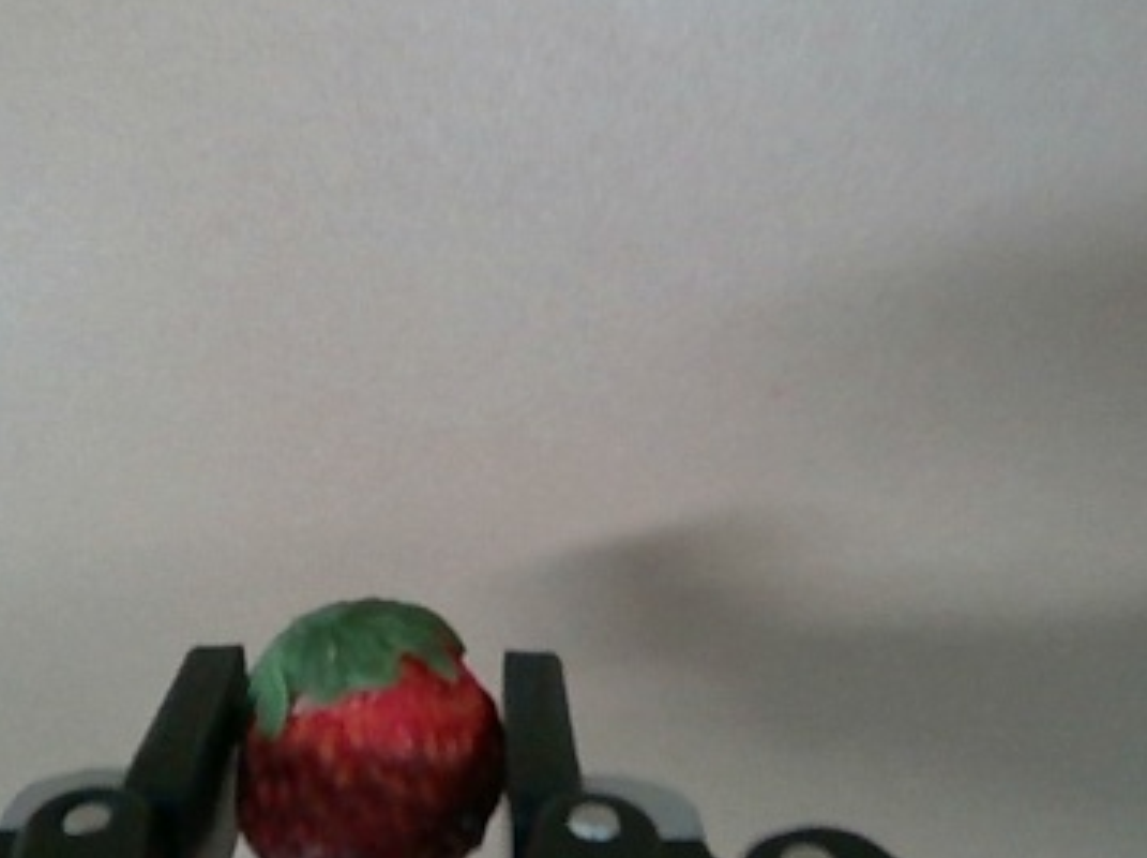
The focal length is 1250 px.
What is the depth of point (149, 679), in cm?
27.9
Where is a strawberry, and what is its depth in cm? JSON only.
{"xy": [371, 756], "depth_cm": 13.2}
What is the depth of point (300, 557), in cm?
25.6
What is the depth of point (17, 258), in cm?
27.7
